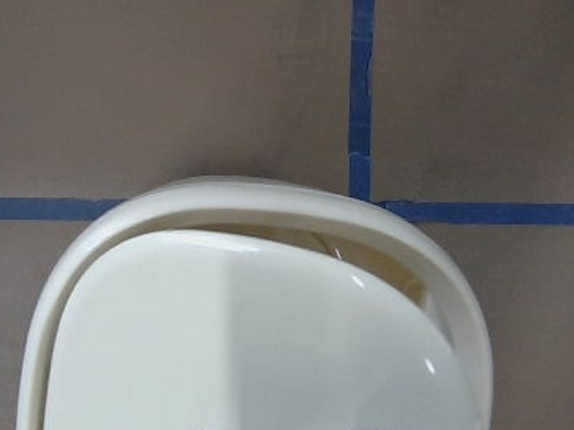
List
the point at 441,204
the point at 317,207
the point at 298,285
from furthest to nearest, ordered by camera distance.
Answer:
the point at 441,204
the point at 317,207
the point at 298,285

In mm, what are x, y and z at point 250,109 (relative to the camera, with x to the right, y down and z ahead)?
(-16, -46, 319)

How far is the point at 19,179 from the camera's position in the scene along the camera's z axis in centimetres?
31.2

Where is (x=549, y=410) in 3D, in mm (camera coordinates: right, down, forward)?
(123, 92, 353)

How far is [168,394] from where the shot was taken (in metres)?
0.18

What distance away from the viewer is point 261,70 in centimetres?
31.8

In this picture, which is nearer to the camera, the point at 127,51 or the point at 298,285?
the point at 298,285

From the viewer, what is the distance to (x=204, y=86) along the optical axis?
1.036 feet

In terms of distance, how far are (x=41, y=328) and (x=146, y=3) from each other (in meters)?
0.17

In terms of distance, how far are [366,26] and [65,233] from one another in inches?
6.29

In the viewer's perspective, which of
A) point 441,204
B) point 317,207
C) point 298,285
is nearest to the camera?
point 298,285

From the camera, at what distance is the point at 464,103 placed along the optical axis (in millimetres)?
330

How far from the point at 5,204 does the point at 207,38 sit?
114 mm

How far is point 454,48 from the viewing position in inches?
12.84

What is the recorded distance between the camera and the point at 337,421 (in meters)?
0.18

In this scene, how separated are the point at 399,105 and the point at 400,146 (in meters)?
0.02

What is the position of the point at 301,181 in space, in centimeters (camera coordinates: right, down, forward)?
(0.6, -1.5, 32.6)

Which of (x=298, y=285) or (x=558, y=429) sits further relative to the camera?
(x=558, y=429)

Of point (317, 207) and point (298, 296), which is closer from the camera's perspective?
point (298, 296)

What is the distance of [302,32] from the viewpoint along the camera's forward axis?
0.32m

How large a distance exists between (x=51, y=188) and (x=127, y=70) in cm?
6.1

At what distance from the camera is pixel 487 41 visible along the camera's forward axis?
12.89 inches
